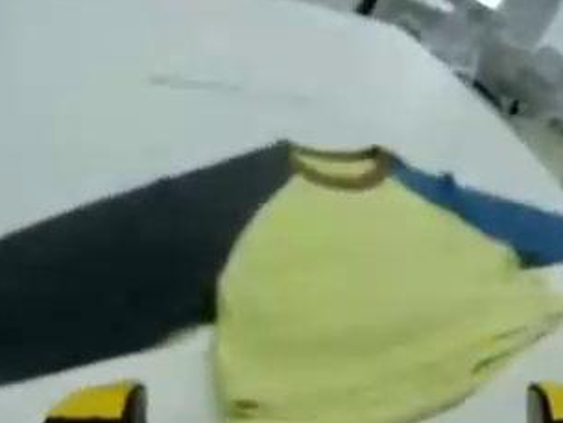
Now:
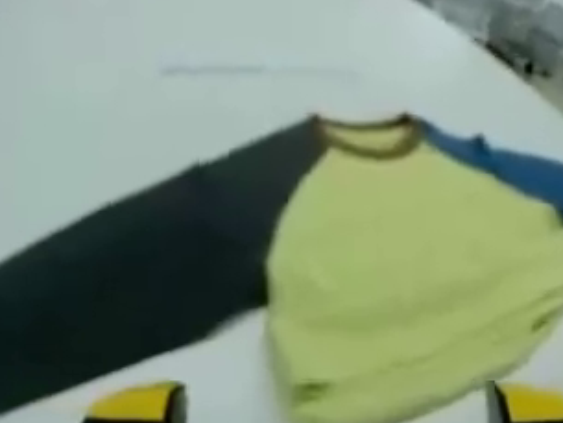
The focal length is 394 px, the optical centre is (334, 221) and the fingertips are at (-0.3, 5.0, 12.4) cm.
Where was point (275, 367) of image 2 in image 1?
[216, 382]
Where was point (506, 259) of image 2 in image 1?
[459, 299]
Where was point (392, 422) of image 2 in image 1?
out of view
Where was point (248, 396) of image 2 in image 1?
[188, 406]
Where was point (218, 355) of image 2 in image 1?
[163, 364]
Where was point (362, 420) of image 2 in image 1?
out of view
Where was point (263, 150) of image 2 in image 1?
[230, 170]
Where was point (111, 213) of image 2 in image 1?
[79, 216]
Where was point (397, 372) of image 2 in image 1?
[337, 399]
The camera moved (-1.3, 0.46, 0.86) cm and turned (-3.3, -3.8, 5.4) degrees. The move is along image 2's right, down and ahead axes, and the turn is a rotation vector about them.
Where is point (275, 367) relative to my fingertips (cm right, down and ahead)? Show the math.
Match in image 1: (216, 382)
Lens distortion: too large to triangulate
Estimated depth ≈ 21.9 cm
Right of the camera ≈ -3.5 cm
Down from the camera ≈ 8.6 cm
Offset = (right, down, depth) - fingertips = (-3.5, 8.6, 21.9) - (-0.3, 5.0, 12.4) = (-3.2, 3.6, 9.5) cm
Between the fingers? no
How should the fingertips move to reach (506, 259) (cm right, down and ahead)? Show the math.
Match in image 1: (459, 299)
Lens distortion: too large to triangulate
Estimated depth ≈ 33.7 cm
Right of the camera ≈ 15.9 cm
Down from the camera ≈ 3.5 cm
Offset = (right, down, depth) - fingertips = (15.9, 3.5, 33.7) - (-0.3, 5.0, 12.4) = (16.2, -1.5, 21.3) cm
Between the fingers? no
